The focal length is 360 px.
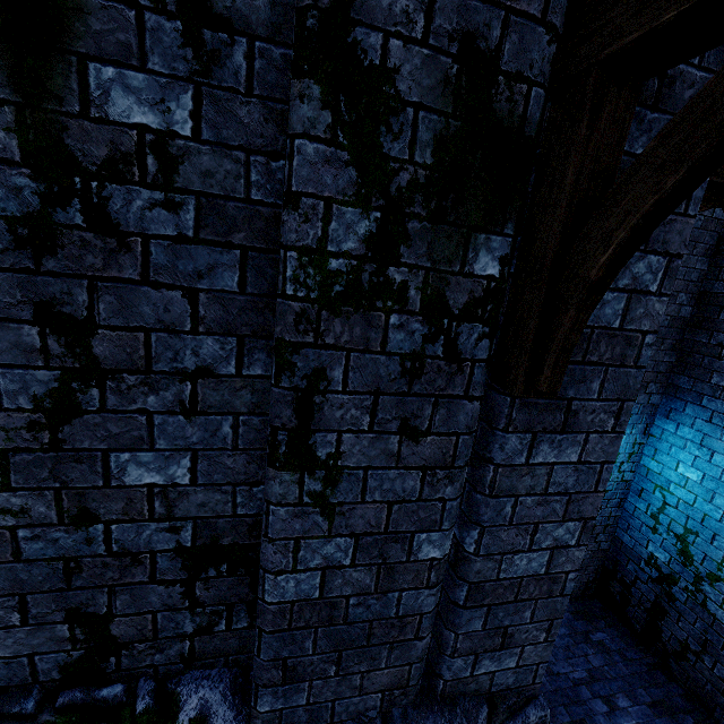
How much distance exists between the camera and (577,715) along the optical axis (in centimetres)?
518

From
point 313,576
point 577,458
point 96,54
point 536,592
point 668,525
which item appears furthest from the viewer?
point 668,525

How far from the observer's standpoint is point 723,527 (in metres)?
5.36

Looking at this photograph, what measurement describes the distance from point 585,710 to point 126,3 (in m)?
8.49

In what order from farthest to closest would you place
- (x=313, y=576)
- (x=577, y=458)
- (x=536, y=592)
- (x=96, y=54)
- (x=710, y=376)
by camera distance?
(x=710, y=376) > (x=536, y=592) > (x=577, y=458) > (x=313, y=576) > (x=96, y=54)

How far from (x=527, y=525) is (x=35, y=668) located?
2.71m

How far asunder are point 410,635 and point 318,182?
235 centimetres

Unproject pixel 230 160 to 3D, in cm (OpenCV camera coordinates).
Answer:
(-53, -82, 147)

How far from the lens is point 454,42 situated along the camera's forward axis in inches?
50.3

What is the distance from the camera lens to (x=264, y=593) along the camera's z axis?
1.76m

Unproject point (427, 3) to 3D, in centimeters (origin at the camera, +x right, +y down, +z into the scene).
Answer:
(22, -121, 123)

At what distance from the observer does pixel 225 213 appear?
4.97 ft

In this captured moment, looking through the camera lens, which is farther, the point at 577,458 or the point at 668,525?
the point at 668,525

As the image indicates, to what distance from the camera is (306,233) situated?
52.7 inches

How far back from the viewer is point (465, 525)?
2014mm

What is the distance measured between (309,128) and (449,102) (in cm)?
53

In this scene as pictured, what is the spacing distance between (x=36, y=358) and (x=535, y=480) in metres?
2.41

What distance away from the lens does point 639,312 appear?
179cm

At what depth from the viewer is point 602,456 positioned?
201 cm

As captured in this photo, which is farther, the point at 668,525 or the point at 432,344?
the point at 668,525

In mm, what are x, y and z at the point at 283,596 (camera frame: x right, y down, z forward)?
(-383, 1144, 1765)

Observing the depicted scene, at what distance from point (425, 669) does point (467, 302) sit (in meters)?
2.40

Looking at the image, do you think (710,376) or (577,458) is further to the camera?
(710,376)
